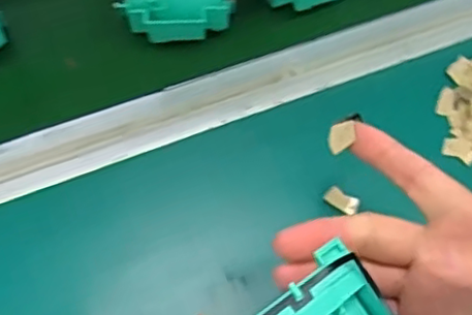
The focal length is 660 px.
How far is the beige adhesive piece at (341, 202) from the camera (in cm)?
38.7
